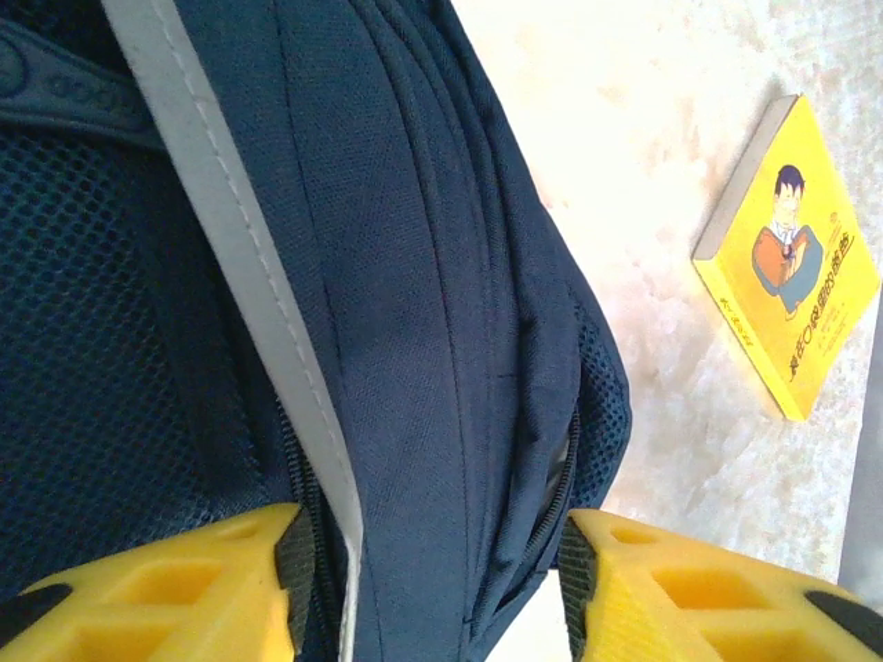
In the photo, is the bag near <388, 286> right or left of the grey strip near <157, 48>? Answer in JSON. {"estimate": "right"}
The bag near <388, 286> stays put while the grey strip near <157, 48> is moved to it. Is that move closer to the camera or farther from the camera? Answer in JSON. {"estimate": "farther"}
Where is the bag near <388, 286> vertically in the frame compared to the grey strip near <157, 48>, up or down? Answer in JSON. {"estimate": "down"}
